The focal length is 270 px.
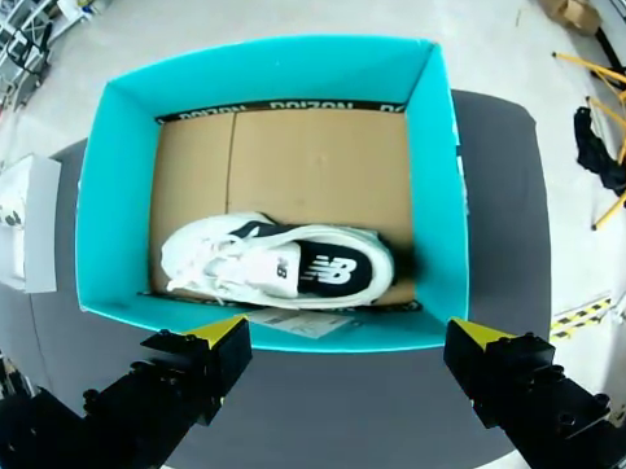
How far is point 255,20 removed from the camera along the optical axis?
1256 mm

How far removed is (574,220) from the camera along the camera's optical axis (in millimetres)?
987

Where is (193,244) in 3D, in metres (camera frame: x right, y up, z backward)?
(-0.142, -0.012, -0.305)

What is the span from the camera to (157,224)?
14.95 inches

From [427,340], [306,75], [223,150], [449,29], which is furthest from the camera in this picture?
[449,29]

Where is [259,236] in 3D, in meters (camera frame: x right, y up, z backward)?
(-0.056, -0.002, -0.283)

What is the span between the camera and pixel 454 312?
210 millimetres

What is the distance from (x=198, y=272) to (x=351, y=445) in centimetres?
34.8

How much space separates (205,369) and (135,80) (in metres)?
0.36

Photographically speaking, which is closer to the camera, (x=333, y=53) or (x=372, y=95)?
(x=333, y=53)

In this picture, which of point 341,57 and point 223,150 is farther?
point 223,150

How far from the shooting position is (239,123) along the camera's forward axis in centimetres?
37.3

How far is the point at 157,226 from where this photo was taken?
38.0cm

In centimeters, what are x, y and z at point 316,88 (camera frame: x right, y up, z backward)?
(0.0, 18.5, -31.6)

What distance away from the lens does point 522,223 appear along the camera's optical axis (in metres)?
0.33

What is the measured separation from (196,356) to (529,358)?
10.1 centimetres

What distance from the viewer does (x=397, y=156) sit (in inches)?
13.70

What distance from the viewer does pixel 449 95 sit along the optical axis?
0.652ft

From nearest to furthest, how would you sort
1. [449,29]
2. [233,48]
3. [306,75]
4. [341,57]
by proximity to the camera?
1. [233,48]
2. [341,57]
3. [306,75]
4. [449,29]

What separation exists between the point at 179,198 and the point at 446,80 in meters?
0.38

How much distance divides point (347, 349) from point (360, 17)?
165.9 centimetres

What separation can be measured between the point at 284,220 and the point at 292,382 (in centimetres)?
23.1

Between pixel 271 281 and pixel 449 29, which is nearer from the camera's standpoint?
pixel 271 281
